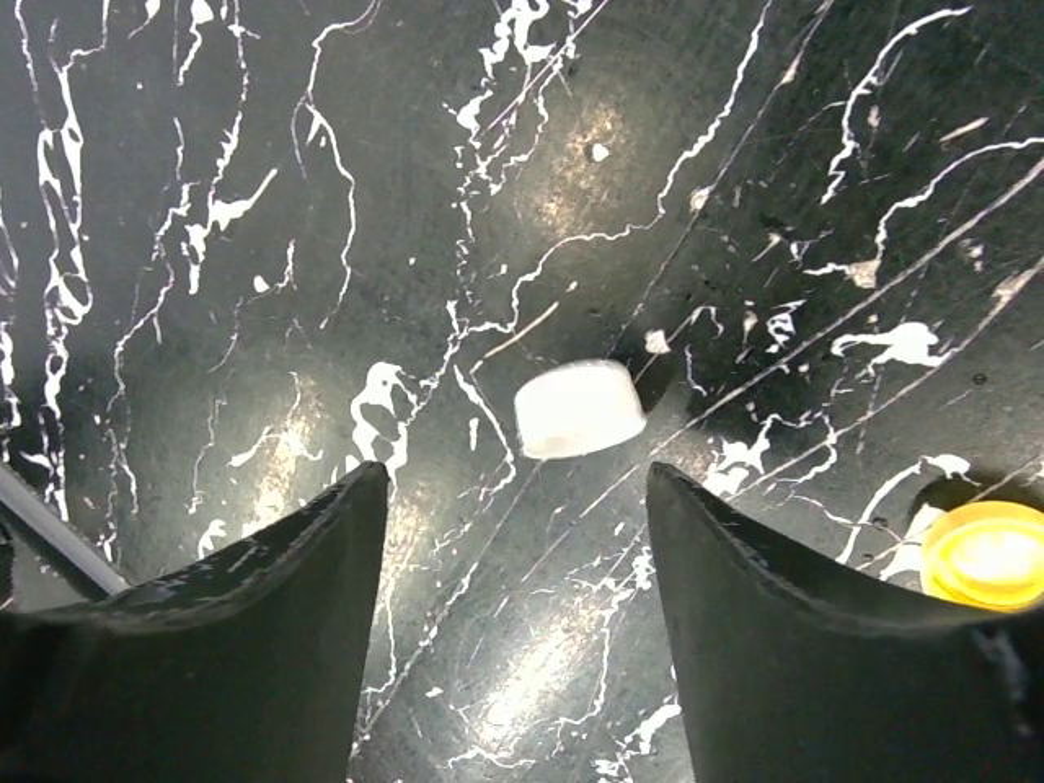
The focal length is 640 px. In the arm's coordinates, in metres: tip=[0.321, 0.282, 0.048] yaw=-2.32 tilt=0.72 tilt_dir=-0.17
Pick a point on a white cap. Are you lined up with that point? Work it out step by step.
White cap: pixel (578, 408)
Where the gripper would land if lowered vertically: (550, 456)
Offset right in the image: about 0.008 m
Offset up in the image: about 0.014 m
Image right, in the arm's axes = (cos(yaw), sin(yaw)) = (cos(-2.32), sin(-2.32)) = (-0.681, -0.732)
Image up, in the arm's axes = (-sin(yaw), cos(yaw)) = (0.732, -0.681)
Move = offset right * image right + offset up * image up = 0.008 * (-0.681, -0.732) + 0.014 * (0.732, -0.681) = (0.005, -0.015) m
Target = tip + move = (0.321, 0.282) + (0.005, -0.015) = (0.326, 0.267) m
Length of the move = sqrt(0.005^2 + (-0.015)^2) = 0.016 m
Lined up (within 0.02 m)? 0.016 < 0.02, so yes
